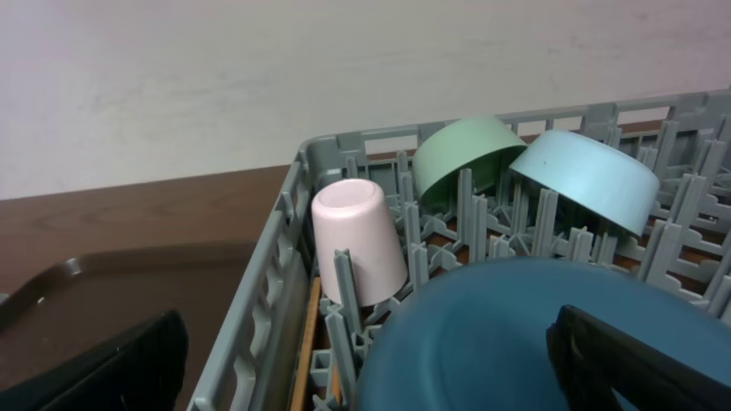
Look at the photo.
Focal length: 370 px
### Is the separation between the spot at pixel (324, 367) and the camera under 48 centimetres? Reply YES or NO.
YES

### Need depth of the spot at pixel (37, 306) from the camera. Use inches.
15.2 inches from the camera.

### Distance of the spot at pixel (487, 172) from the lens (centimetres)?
The camera is 40.2 centimetres from the spot at pixel (487, 172).

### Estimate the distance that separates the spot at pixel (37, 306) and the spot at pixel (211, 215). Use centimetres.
Roughly 20.6 centimetres in a straight line.

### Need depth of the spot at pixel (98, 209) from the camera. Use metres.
The spot at pixel (98, 209) sits about 0.574 metres away.

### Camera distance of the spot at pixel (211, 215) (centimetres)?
The depth is 51.3 centimetres.

